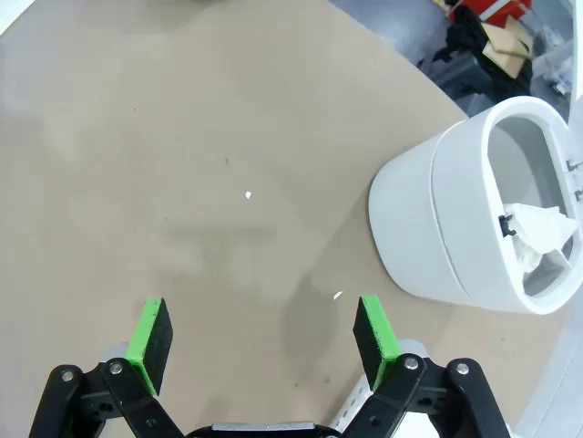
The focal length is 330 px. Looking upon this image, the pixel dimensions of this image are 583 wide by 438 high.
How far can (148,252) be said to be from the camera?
228 millimetres

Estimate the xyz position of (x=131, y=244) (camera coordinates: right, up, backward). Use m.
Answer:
(-0.119, -0.013, -0.226)

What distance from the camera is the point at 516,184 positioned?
22.3 cm

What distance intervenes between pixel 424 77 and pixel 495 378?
337mm

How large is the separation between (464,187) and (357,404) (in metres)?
0.185

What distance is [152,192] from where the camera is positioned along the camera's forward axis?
23.3cm

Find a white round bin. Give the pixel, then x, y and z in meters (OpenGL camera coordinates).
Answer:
(428,229), at (0.085, -0.002, -0.196)

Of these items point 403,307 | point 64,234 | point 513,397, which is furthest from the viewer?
point 513,397

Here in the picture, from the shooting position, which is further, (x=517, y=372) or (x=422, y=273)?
(x=517, y=372)

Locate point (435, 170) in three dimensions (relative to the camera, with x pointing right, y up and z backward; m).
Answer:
(0.087, 0.034, -0.186)

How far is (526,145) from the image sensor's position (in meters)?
0.198

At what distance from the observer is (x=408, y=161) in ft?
0.750

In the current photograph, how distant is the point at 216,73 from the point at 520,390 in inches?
18.94

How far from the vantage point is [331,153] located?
26.9cm

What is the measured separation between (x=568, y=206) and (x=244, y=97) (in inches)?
10.57

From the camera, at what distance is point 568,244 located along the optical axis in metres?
0.181

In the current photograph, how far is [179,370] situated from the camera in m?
0.226

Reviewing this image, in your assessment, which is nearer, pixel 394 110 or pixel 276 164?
pixel 276 164
